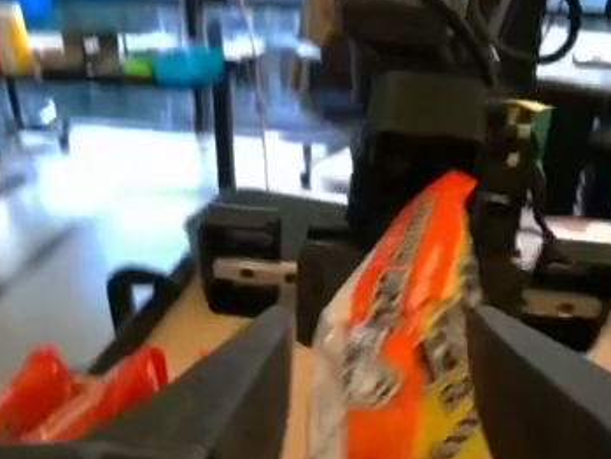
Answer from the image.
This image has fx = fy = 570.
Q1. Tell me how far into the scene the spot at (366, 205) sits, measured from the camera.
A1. Its depth is about 24.6 cm.

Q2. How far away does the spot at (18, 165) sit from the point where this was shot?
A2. The depth is 328.1 cm.

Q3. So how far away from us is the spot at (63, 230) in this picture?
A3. Approximately 261.2 cm.

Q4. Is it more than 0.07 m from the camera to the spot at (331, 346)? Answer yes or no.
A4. Yes

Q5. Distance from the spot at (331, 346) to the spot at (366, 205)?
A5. Around 10.8 cm.

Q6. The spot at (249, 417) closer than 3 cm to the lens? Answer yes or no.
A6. No

